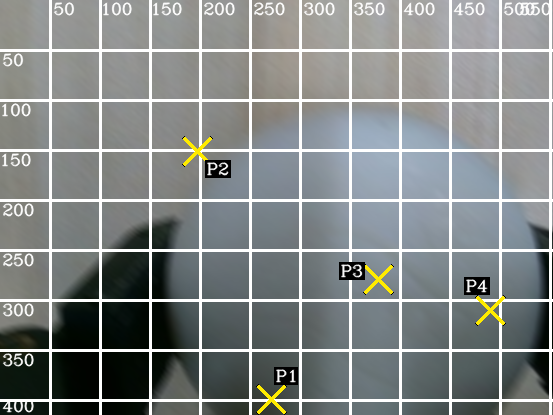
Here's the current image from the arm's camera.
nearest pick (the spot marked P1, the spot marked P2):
the spot marked P1
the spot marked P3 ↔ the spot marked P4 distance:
18 millimetres
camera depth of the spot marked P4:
65 millimetres
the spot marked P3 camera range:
63 millimetres
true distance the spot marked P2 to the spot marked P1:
61 millimetres
